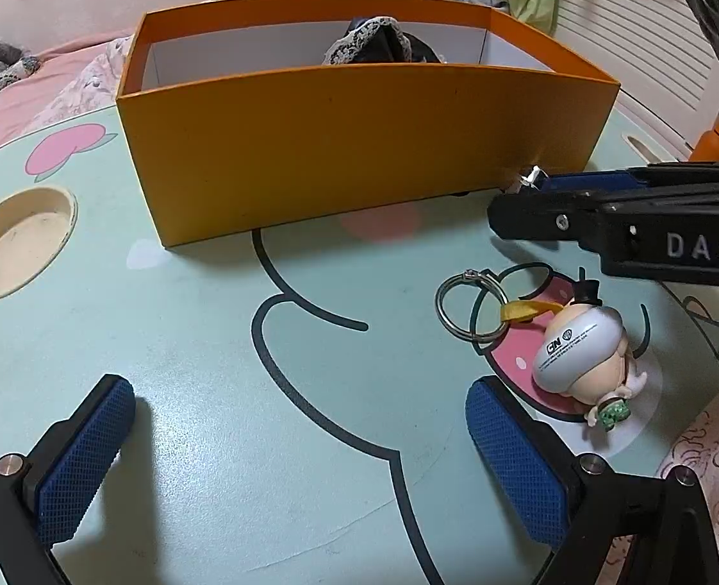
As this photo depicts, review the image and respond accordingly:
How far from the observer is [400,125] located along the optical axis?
0.14 m

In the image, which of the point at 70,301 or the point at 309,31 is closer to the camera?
the point at 70,301

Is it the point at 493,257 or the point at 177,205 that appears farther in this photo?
the point at 493,257

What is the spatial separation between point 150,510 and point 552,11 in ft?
3.92

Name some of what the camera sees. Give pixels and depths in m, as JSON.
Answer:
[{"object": "orange box", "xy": [365, 158], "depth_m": 0.146}, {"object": "figurine keychain", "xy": [580, 351], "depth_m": 0.106}]

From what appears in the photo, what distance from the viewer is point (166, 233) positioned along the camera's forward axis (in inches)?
5.46

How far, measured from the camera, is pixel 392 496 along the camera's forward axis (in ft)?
0.33

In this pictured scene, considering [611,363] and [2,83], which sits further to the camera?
[2,83]

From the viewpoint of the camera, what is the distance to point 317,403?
0.382 feet

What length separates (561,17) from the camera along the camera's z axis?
76.3cm

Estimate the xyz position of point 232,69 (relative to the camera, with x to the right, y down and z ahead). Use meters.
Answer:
(-0.073, -0.136, 0.204)

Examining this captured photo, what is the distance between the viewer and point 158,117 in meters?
0.10

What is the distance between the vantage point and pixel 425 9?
21.6 centimetres

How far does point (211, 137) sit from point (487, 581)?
6.34 inches

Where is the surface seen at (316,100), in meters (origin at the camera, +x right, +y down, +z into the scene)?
(-0.013, -0.062, 0.117)

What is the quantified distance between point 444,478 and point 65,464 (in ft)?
0.33

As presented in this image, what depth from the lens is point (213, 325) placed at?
127mm

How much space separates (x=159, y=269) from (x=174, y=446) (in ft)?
0.23
